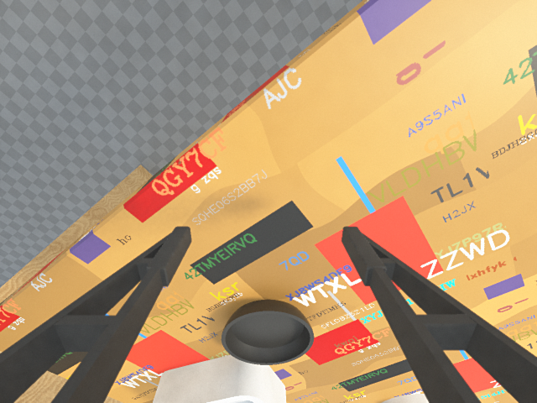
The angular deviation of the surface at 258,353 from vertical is 21°.
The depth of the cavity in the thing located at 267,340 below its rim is 11 mm.
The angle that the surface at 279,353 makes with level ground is 69°.
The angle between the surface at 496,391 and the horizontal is 0°.
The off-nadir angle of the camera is 30°.
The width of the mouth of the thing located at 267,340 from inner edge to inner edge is 69 mm.
